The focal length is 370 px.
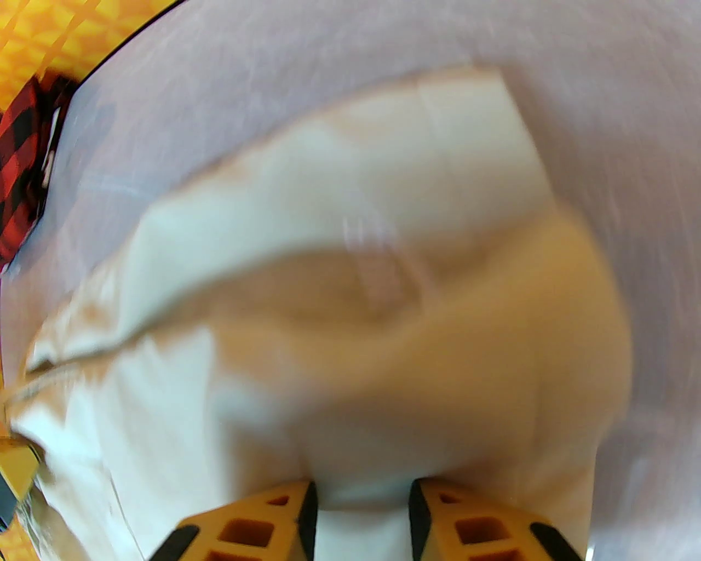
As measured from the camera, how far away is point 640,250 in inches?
2.86

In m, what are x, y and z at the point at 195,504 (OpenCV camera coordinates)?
(-0.059, 0.080, 0.114)

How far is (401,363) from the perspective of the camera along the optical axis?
0.083 m

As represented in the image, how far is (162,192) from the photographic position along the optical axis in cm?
14.5

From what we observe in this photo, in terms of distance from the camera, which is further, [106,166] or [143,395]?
[106,166]

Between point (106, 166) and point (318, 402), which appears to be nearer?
point (318, 402)

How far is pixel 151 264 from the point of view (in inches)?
4.83

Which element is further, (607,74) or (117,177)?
(117,177)

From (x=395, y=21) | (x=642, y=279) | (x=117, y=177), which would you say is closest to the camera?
(x=642, y=279)

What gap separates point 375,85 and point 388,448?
108 millimetres

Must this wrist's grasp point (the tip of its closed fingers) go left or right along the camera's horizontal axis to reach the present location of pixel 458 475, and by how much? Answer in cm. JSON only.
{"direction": "right", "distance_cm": 2.5}

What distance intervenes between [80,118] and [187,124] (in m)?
0.184

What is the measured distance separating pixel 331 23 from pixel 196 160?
0.261 ft

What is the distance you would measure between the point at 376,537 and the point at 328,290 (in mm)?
75

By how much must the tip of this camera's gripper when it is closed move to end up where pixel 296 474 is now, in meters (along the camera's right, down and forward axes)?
(-0.017, -0.001, 0.001)

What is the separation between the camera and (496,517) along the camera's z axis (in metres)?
0.063

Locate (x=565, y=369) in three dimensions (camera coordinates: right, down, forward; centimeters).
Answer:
(5.2, 1.8, 7.6)

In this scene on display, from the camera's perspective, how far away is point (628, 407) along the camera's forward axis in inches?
2.84

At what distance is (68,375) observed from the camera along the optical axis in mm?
147

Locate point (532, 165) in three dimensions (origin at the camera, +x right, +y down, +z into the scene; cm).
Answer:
(4.9, -3.5, 8.5)

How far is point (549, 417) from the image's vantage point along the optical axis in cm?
7.6

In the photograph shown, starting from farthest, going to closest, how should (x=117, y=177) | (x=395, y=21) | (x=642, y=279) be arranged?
(x=117, y=177) → (x=395, y=21) → (x=642, y=279)

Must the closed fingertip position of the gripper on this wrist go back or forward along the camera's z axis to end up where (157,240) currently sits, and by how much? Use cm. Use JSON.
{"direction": "forward", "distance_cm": 2.9}

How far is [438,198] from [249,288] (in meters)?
0.063

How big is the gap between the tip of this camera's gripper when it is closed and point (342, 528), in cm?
2.0

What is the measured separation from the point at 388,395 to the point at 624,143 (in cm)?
9.6

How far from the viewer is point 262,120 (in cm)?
12.3
